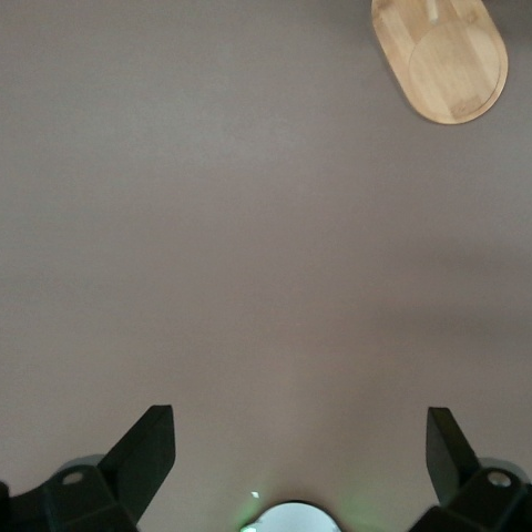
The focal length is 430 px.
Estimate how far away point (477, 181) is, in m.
0.599
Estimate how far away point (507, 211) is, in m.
0.605
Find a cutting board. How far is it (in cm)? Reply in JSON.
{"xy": [442, 47], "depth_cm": 56.0}
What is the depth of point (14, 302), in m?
0.670
